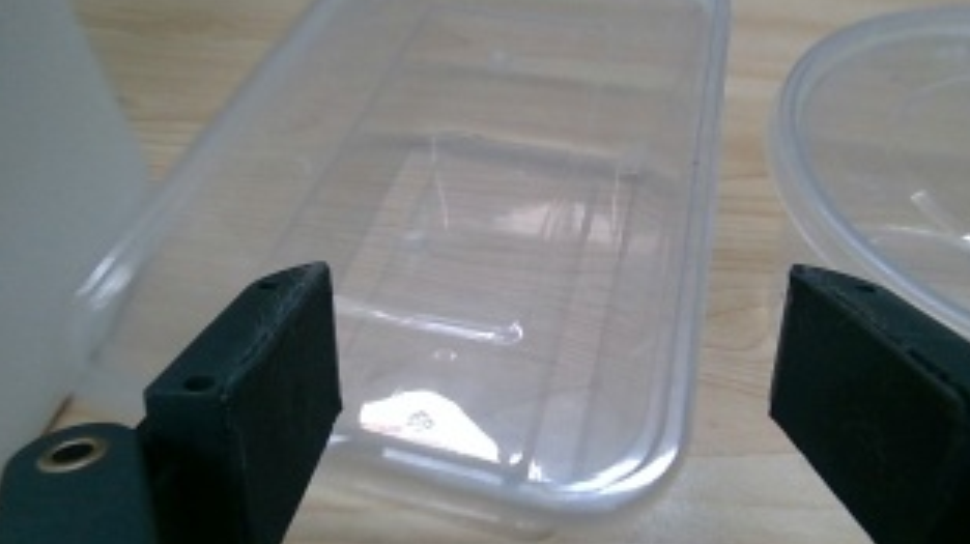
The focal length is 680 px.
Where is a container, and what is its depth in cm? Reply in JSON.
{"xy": [461, 147], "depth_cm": 24.8}
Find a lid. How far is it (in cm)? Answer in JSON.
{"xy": [965, 132], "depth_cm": 24.9}
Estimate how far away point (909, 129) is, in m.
0.249
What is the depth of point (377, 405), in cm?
18.3
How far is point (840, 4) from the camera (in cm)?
30.5
